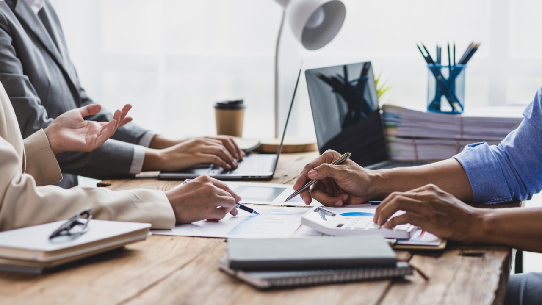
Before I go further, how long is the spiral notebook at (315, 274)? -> About 7.8 inches.
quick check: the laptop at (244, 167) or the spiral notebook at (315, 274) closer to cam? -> The spiral notebook.
